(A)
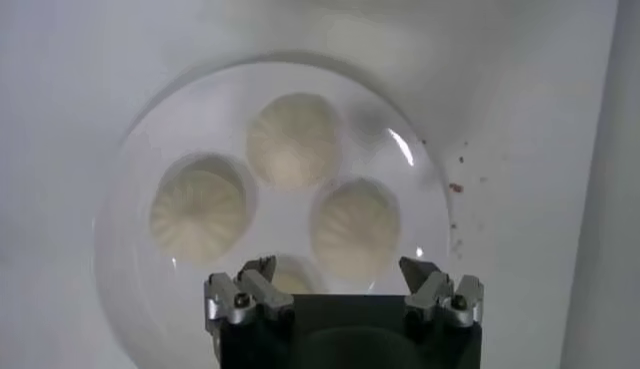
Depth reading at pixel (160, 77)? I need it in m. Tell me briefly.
It's 0.302 m away.
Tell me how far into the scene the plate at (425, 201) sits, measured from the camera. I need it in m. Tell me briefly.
It's about 0.320 m away.
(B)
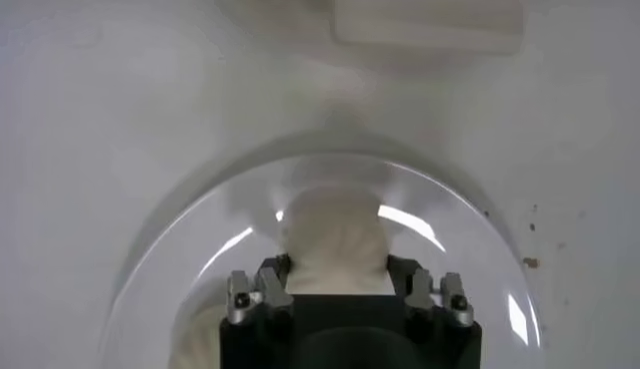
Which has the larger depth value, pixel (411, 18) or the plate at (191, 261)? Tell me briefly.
Pixel (411, 18) is more distant.
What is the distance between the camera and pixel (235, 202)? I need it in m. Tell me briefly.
0.224 m or so.
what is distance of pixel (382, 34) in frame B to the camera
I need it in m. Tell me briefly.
About 0.262 m.
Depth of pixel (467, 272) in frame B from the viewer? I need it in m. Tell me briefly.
About 0.256 m from the camera.
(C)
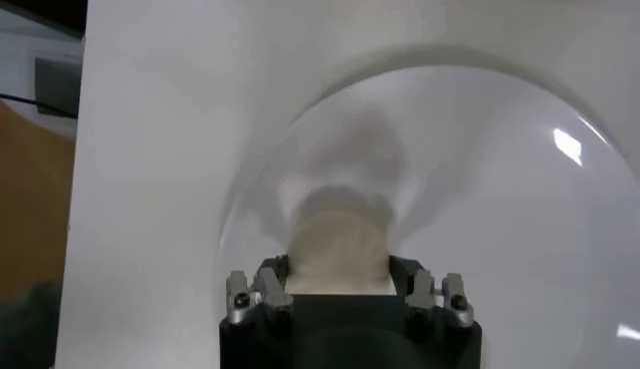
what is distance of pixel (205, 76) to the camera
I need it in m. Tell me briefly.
0.243 m.
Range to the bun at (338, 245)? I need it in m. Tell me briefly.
It's roughly 0.229 m from the lens.
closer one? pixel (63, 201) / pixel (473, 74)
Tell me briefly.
pixel (473, 74)
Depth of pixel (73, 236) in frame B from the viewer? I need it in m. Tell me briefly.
0.233 m from the camera.
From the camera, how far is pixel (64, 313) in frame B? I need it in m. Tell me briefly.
Roughly 0.231 m from the viewpoint.
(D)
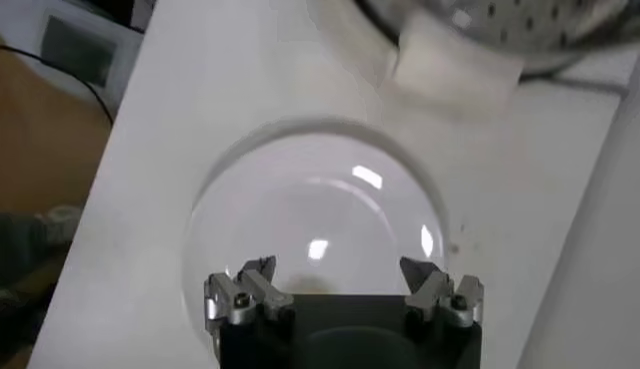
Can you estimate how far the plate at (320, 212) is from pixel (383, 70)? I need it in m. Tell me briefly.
Estimated: 0.189 m.
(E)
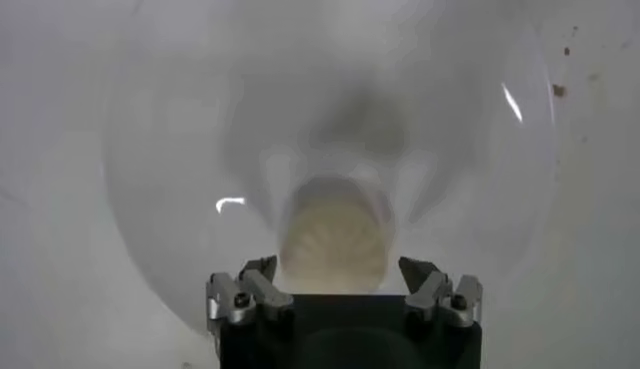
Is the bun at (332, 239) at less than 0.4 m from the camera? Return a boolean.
True
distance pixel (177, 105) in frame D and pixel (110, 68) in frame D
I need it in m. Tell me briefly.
About 0.655 m, straight-line.
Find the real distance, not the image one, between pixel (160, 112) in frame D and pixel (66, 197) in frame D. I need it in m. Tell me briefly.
About 0.942 m, straight-line.
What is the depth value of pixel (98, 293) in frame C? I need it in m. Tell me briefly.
Pixel (98, 293) in frame C sits about 0.248 m away.
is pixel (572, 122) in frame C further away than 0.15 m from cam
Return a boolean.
True
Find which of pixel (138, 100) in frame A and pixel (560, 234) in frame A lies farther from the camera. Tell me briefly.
Pixel (560, 234) in frame A is further.
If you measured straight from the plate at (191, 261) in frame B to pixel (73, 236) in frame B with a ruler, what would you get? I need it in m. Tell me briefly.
They're about 0.090 m apart.
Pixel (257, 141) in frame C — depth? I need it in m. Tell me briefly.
Roughly 0.245 m.
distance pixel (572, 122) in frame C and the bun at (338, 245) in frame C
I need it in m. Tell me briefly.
They're about 0.182 m apart.
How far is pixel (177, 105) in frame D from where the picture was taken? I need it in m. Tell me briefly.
About 0.382 m from the camera.
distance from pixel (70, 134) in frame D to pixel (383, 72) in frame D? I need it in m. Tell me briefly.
Around 1.086 m.
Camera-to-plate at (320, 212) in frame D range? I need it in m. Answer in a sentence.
The plate at (320, 212) in frame D sits about 0.401 m away.
